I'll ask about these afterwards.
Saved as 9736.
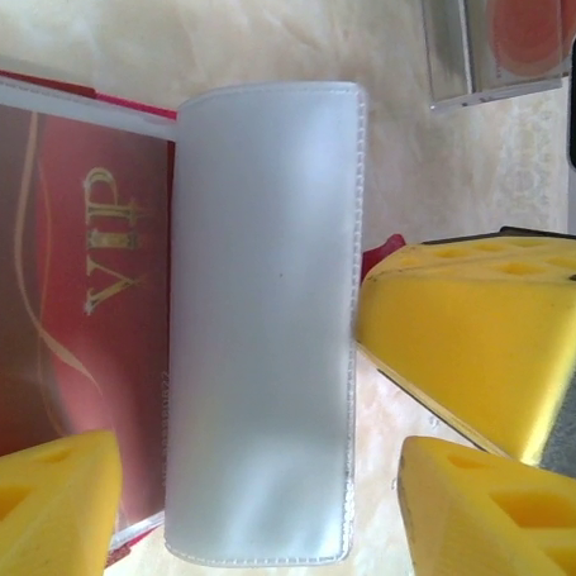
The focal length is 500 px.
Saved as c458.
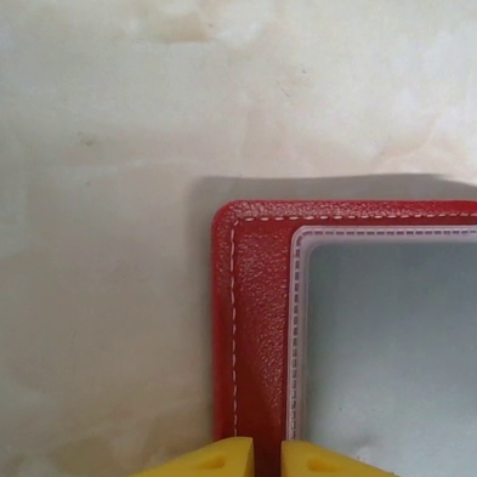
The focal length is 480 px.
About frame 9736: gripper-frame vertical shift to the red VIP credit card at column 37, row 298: 1 inch up
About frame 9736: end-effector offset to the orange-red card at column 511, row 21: 4 inches right, 3 inches up, 7 inches forward
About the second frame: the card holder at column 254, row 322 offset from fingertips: 0 inches left, 1 inch up, 0 inches forward
